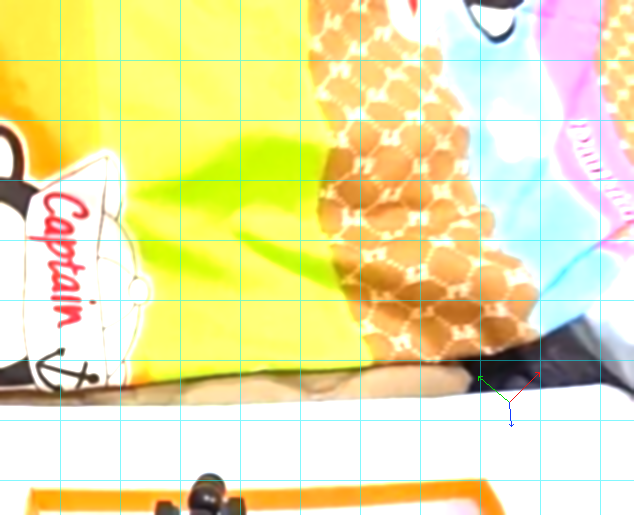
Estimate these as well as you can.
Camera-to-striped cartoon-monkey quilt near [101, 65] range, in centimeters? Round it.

34 cm

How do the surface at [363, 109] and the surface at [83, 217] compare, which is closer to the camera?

the surface at [83, 217]

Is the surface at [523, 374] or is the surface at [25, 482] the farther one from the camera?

the surface at [523, 374]

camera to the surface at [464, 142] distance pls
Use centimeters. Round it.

47 cm

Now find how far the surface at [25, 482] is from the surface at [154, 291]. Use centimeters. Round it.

16 cm

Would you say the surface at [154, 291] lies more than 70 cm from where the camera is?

no

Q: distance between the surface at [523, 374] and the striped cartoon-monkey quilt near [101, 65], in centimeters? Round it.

39 cm

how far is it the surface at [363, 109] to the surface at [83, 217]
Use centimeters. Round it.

21 cm

